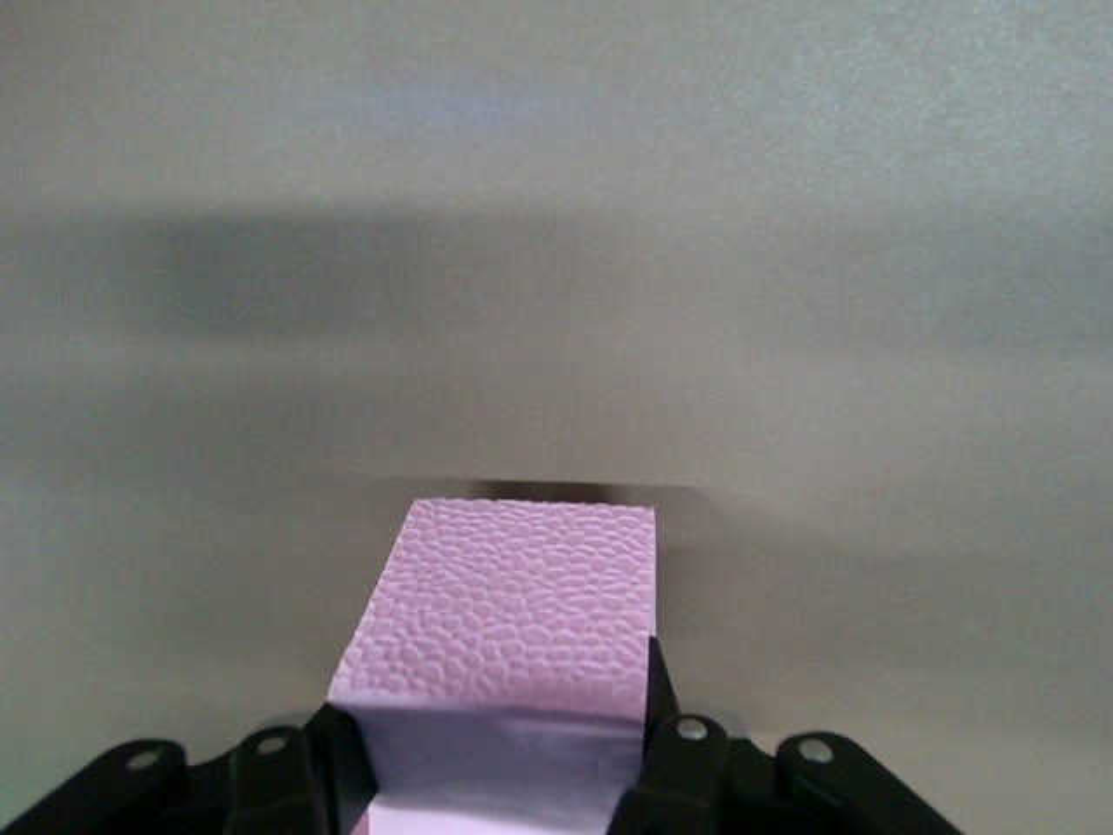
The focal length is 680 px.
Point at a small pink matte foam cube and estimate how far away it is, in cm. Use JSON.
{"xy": [493, 674], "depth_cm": 12.1}
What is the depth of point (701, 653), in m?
0.197
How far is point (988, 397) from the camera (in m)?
0.159
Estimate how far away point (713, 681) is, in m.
0.200
